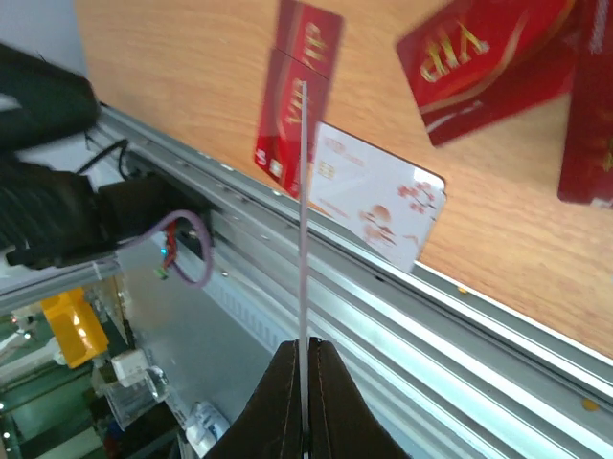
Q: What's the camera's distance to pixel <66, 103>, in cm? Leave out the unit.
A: 9.5
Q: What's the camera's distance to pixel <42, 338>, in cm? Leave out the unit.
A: 116.0
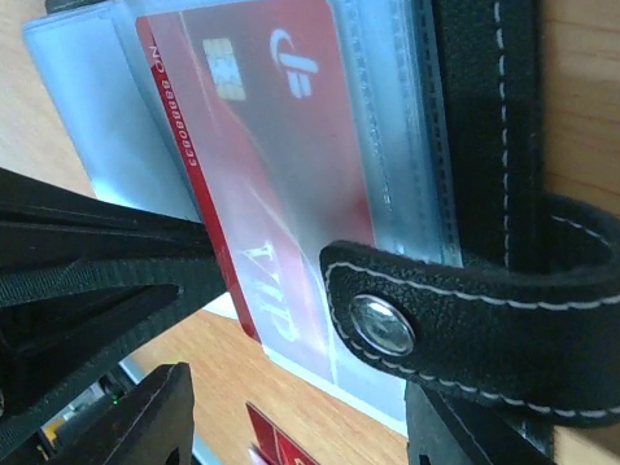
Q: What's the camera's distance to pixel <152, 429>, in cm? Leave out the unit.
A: 7.5
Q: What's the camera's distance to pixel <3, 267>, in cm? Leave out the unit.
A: 9.8
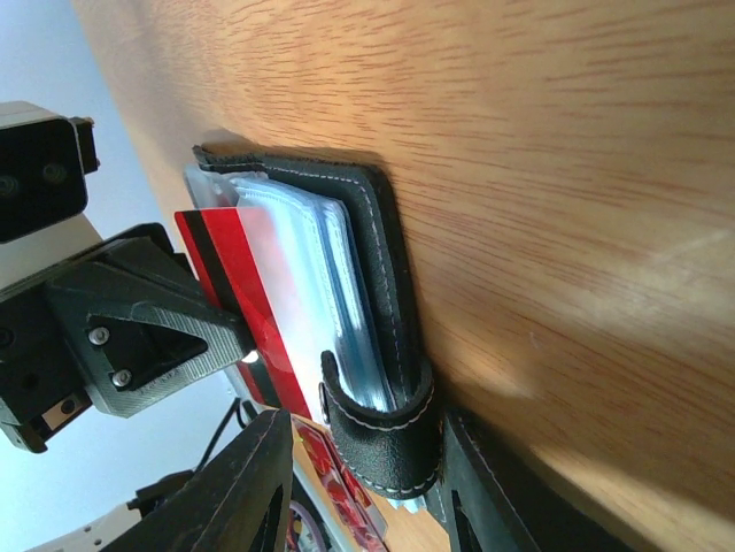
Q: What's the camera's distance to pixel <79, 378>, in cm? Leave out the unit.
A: 18.8
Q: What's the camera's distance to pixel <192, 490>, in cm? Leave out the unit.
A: 6.2
